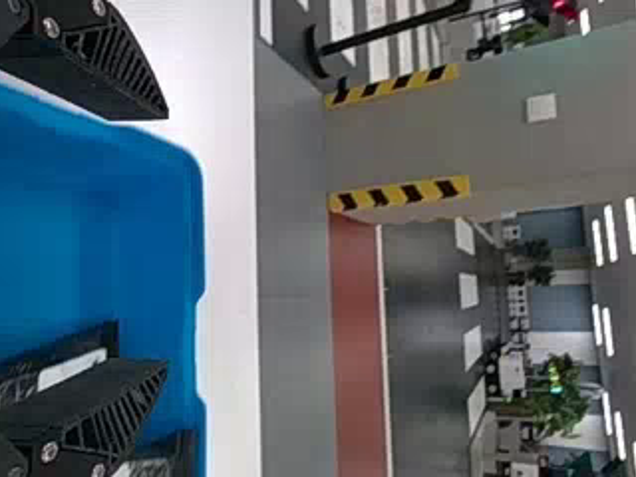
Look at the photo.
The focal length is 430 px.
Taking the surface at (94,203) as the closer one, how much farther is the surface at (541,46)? Around 1.72 meters deeper.
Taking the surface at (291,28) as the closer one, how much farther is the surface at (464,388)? Around 3.36 meters deeper.
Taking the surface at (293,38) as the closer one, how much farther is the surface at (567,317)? Around 5.47 meters deeper.
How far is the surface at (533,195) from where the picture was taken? It's roughly 2.30 meters from the lens.
